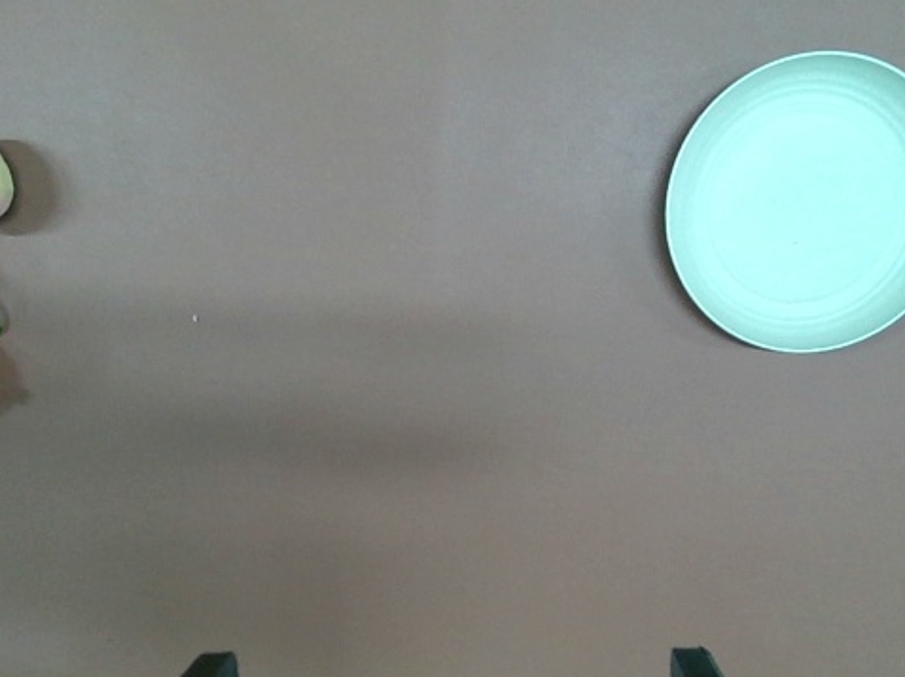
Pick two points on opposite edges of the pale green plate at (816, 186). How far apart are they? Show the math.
Real size ≈ 22.7 cm
Edges: (816, 53), (816, 350)
Size in pixels = 350 - 53 = 297 px
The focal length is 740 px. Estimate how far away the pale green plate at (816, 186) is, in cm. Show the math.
Depth = focal length · real size / size in pixels = 740 · 22.7 / 297 = 56.6 cm
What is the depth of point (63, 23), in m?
0.582
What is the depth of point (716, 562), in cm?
65.8
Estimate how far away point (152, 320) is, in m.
0.637
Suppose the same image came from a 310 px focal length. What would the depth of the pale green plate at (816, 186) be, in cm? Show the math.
Depth = focal length · real size / size in pixels = 310 · 22.7 / 297 = 23.7 cm
